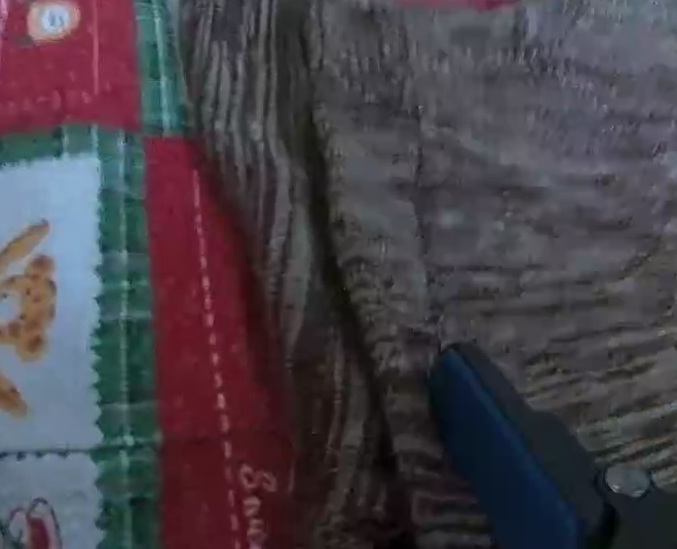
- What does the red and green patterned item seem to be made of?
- Printed fabric
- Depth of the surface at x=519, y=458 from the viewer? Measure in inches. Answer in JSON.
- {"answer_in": 3.5}
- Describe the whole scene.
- A grayish-brown, ribbed-looking fabric item covers most of the right side, with folds running down its left edge. On the left is a red, green and white patchwork-print cloth with a teddy bear picture. A dark blue and black gripper finger reaches in from the lower right.
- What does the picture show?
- A brownish textured fabric item lies beside a festive red, green and white printed cloth, with a blue and black gripper finger in front.
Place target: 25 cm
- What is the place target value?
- 25 cm
